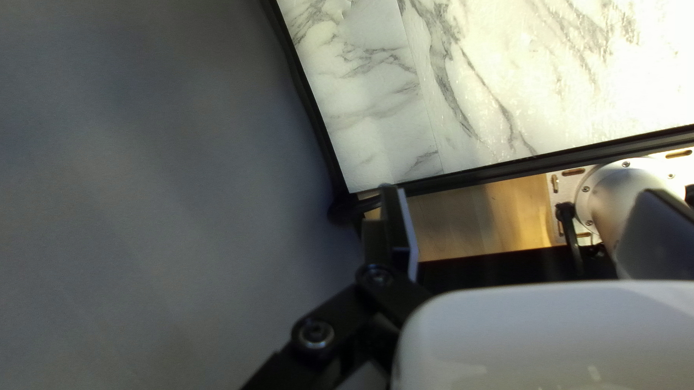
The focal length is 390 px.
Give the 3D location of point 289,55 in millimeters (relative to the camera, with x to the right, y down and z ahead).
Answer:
(-85, -214, 561)

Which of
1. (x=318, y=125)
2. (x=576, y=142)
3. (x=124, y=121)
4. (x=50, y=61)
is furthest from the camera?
(x=318, y=125)

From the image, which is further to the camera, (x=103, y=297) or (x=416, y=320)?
(x=103, y=297)

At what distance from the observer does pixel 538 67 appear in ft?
1.597

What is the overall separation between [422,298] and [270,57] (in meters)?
0.528

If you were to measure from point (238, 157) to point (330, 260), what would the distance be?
241mm

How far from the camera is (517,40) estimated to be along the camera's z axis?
1.572 ft

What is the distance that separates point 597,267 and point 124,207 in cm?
59.8

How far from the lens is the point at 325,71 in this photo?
560mm

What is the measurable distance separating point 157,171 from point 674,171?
61.5 cm

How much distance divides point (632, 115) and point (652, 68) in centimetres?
5.6

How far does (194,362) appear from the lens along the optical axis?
351mm

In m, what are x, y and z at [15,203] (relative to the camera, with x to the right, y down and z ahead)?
(-0.210, -0.001, 0.246)

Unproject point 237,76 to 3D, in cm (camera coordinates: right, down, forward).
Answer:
(-13.6, -15.6, 47.7)

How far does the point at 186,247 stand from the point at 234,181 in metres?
0.103

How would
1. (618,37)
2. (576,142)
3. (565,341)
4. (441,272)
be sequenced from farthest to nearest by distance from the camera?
(441,272)
(576,142)
(618,37)
(565,341)

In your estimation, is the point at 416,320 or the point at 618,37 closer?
the point at 416,320

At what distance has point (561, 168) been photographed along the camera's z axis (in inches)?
20.64

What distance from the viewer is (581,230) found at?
22.24 inches

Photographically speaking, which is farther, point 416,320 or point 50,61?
point 50,61

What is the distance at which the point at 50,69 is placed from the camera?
27.8 cm

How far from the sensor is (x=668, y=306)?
0.073m

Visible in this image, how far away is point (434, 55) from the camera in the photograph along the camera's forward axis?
51.2 centimetres
